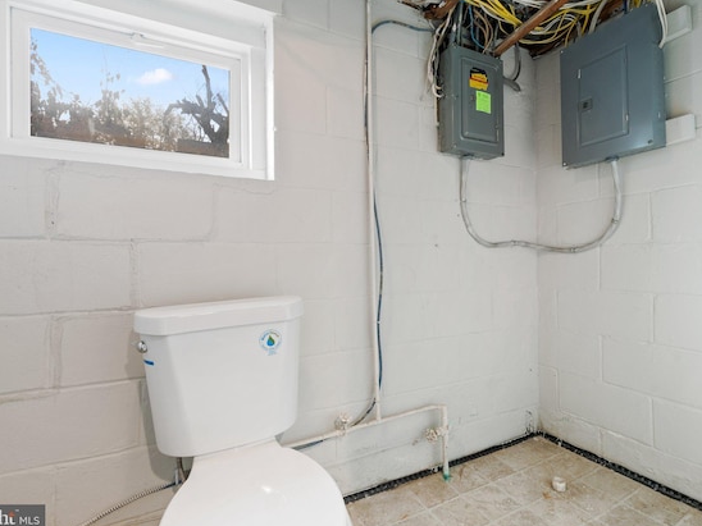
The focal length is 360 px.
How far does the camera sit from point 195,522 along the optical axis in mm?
721

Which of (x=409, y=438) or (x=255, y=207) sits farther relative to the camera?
(x=409, y=438)

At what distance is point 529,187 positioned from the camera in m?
1.83

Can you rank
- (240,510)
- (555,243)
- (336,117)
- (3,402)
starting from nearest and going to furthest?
(240,510) → (3,402) → (336,117) → (555,243)

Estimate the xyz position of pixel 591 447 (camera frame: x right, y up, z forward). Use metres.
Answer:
(1.08, -0.83, 1.60)

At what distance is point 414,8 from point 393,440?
1796mm

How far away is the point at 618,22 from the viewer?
1.35 meters

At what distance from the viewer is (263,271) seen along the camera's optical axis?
4.16ft

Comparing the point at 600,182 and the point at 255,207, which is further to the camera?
the point at 600,182

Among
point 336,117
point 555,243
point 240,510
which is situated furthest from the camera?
point 555,243

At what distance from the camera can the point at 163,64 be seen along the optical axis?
1.26 m

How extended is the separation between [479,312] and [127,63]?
1665 millimetres

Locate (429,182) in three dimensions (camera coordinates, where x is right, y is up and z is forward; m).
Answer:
(0.34, 0.35, 1.55)

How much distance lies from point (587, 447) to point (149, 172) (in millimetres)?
2078

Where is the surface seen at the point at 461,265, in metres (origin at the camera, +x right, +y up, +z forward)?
(0.51, -0.01, 1.63)

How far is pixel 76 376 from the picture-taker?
106 centimetres

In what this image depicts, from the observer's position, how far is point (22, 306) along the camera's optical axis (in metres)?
1.01

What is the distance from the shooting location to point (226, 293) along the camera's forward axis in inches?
47.9

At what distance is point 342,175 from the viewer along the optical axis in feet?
4.54

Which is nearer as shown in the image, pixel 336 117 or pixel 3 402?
pixel 3 402

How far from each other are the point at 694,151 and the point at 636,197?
0.23 m

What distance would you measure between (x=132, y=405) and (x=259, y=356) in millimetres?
428

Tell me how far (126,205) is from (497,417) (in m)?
1.75
